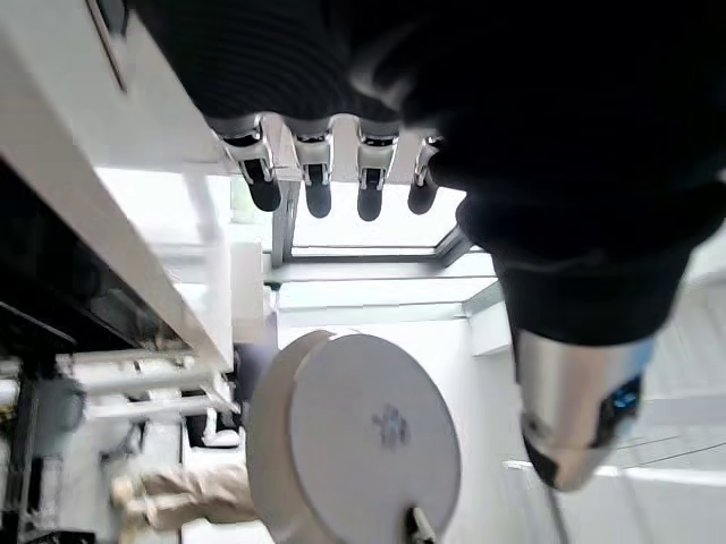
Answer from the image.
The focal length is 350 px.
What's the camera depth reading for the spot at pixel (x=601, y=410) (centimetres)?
Roughly 6.8 cm
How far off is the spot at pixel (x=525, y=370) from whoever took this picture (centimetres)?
Roughly 7.2 cm
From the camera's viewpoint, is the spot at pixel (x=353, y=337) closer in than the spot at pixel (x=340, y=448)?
No
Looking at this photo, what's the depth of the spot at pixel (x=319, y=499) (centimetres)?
Roughly 22.1 cm
